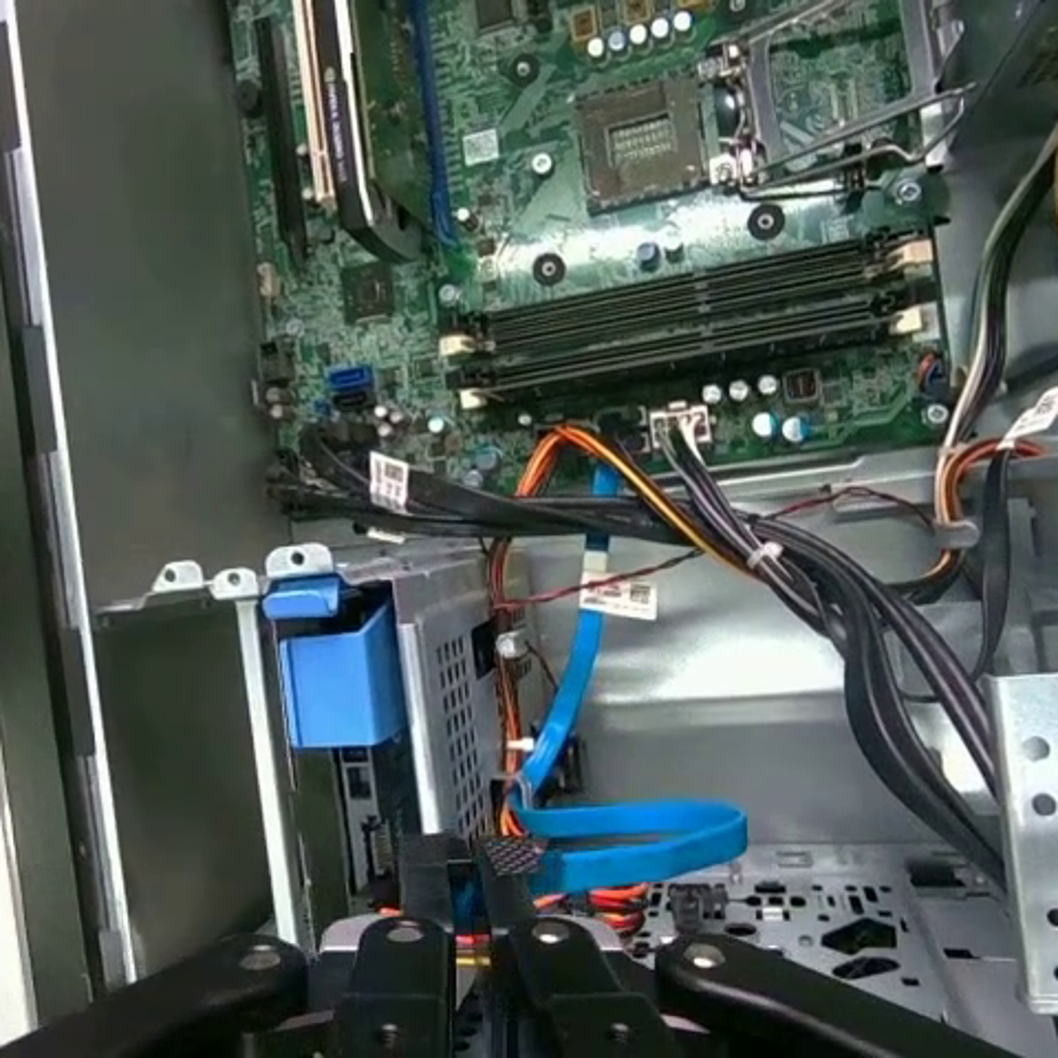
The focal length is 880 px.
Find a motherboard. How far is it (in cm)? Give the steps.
Pixel: (624, 219)
Edges: (256, 245), (931, 245)
Span in the image = 931 - 256 = 675 px
Physical span ~ 24.5 cm
Distance = focal length * physical span / span in the image = 880 * 24.5 / 675 = 31.9 cm
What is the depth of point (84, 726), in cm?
21.6
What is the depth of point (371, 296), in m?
0.345
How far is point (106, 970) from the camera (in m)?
0.217
